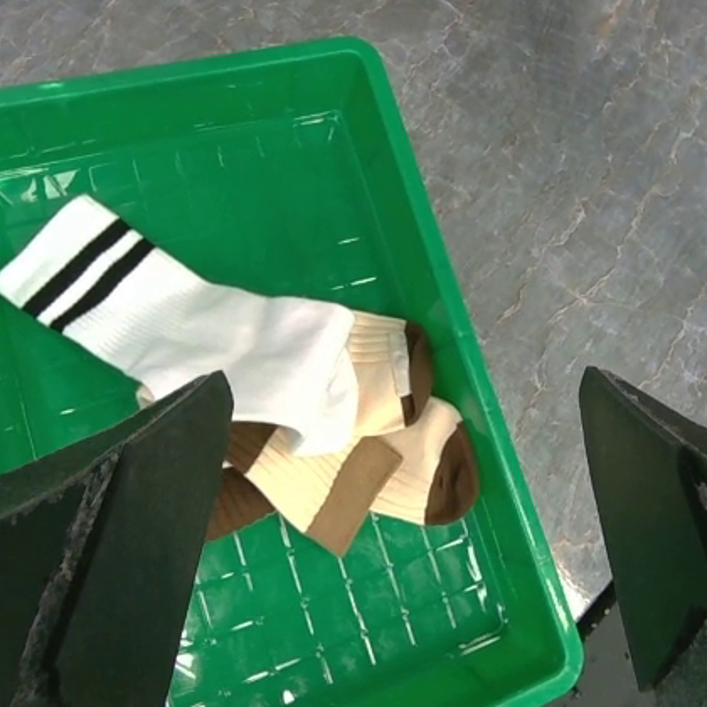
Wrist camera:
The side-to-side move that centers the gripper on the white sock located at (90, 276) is 6.8in to the left.
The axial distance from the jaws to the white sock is 6.2in.
